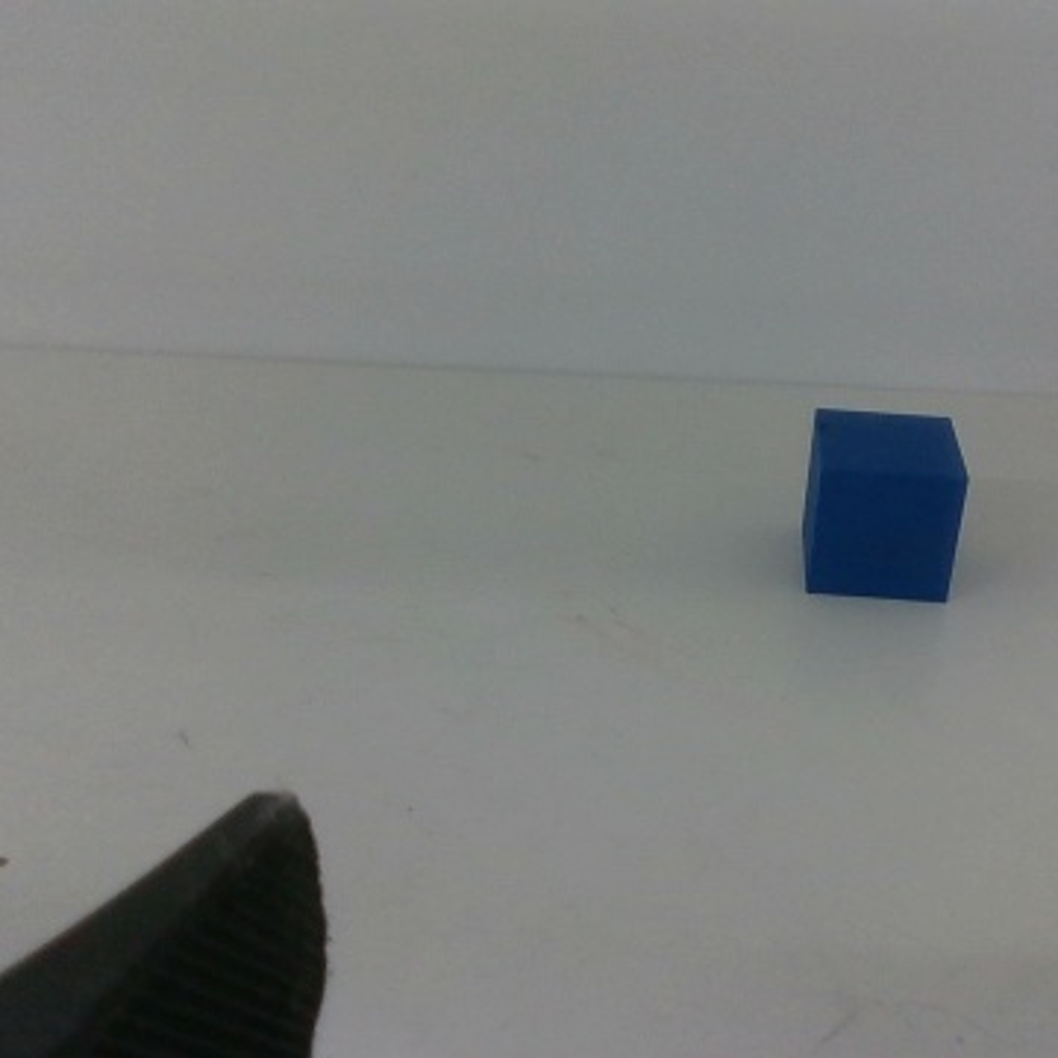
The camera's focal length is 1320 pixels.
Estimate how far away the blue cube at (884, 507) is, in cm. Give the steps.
Physical span ~ 7.0 cm
Endpoints: (878, 599), (892, 411)
Span in pixels = sqrt((892 - 878)**2 + (599 - 411)**2) = 189 px
Distance from the camera = focal length * physical span / span in pixels = 1320 * 7.0 / 189 = 48.9 cm
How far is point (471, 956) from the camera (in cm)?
31.7
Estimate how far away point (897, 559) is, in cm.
46.1
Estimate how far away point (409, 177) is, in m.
0.61
